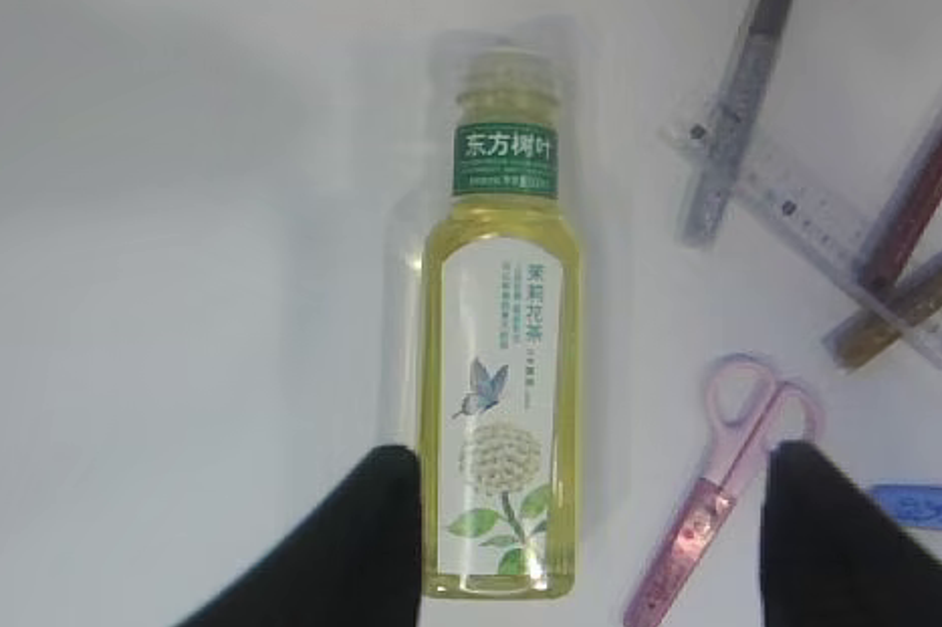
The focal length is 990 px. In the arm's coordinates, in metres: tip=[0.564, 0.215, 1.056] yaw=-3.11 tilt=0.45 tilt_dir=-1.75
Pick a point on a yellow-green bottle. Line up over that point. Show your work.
Yellow-green bottle: at (501, 259)
Spot straight below the gripper: (516, 398)
Offset right in the image: about -0.006 m
Offset up in the image: about 0.050 m
Image right, in the arm's axes = (cos(yaw), sin(yaw)) = (cos(-3.11), sin(-3.11)) = (-1.000, -0.032)
Image up, in the arm's axes = (-sin(yaw), cos(yaw)) = (0.032, -1.000)
Move = offset right * image right + offset up * image up = -0.006 * (-1.000, -0.032) + 0.050 * (0.032, -1.000) = (0.008, -0.050) m
Goal = tip + move = (0.564, 0.215) + (0.008, -0.050) = (0.572, 0.165) m
Distance to move = sqrt(0.008^2 + (-0.050)^2) = 0.051 m
Lined up before moving (within 0.02 m)? 0.051 >= 0.02, so no
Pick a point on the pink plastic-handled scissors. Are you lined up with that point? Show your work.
Pink plastic-handled scissors: at (743, 436)
Spot straight below the gripper: (516, 398)
Offset right in the image: about 0.098 m
Offset up in the image: about -0.019 m
Image right, in the arm's axes = (cos(yaw), sin(yaw)) = (cos(-3.11), sin(-3.11)) = (-1.000, -0.032)
Image up, in the arm's axes = (-sin(yaw), cos(yaw)) = (0.032, -1.000)
Move = offset right * image right + offset up * image up = 0.098 * (-1.000, -0.032) + (-0.019) * (0.032, -1.000) = (-0.099, 0.016) m
Goal = tip + move = (0.564, 0.215) + (-0.099, 0.016) = (0.465, 0.231) m
Distance to move = sqrt((-0.099)^2 + 0.016^2) = 0.100 m
Lined up (within 0.02 m)? 0.100 >= 0.02, so no
